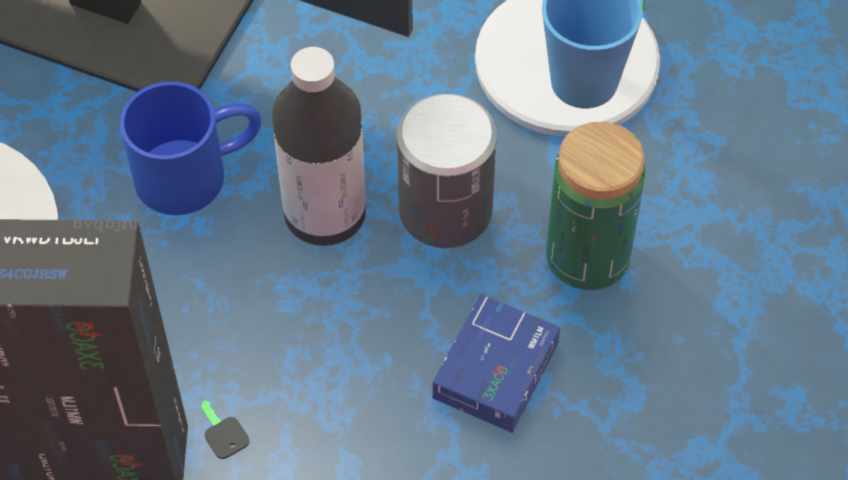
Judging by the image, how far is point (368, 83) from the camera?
155.3 centimetres

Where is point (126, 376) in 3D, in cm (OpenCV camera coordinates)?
(-18.8, 8.6, 119.0)

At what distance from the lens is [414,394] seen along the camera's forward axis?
1.401m

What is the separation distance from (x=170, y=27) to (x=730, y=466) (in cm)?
58.9

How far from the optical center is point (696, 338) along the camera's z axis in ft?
4.678

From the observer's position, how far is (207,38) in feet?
5.135

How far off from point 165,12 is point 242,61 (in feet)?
0.262

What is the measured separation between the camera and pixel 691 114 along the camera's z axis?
5.038ft

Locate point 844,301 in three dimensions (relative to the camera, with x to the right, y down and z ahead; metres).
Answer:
(0.322, 0.047, 1.443)

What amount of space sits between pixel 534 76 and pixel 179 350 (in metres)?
0.369

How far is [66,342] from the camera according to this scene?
1153 millimetres

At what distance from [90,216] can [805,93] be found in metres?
0.588

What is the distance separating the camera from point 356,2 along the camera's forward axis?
1.464 m

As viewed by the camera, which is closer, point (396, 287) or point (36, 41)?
point (396, 287)

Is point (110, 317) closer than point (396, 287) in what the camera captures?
Yes

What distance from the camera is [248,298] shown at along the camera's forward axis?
1445 millimetres

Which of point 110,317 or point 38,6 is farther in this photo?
point 38,6
